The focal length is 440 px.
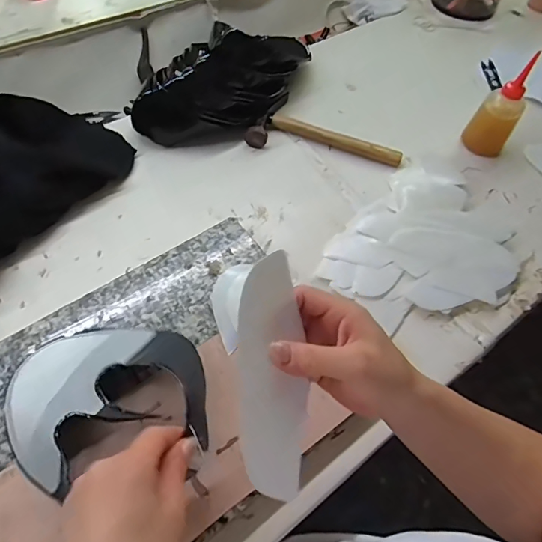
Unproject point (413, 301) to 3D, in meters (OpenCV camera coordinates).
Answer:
(0.176, 0.036, 0.565)

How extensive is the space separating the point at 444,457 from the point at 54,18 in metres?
0.804

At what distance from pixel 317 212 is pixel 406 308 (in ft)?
0.601

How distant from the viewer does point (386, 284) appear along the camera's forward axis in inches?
22.55

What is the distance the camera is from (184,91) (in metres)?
0.639

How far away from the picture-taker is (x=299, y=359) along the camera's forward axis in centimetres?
31.0

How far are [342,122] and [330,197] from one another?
0.199 metres

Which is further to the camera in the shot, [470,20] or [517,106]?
[470,20]

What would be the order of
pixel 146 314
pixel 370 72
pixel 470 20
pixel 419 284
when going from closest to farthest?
pixel 146 314
pixel 419 284
pixel 370 72
pixel 470 20

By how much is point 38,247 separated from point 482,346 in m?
0.564

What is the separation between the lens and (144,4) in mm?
718

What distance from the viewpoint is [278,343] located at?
0.310 meters

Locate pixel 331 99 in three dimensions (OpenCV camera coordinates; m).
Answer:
(0.110, -0.314, 0.788)

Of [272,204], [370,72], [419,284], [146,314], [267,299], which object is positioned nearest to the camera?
[267,299]

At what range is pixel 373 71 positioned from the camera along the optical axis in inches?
30.15

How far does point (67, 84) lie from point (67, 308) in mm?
423

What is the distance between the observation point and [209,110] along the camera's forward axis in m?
0.649

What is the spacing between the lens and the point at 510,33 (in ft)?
3.050

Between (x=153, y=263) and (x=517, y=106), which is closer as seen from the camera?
(x=153, y=263)

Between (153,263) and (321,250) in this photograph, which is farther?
(321,250)

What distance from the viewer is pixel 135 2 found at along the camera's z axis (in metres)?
0.720

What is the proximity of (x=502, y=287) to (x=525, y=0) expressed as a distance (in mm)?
807

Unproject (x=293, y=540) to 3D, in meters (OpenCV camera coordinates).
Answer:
(0.022, 0.278, 0.494)
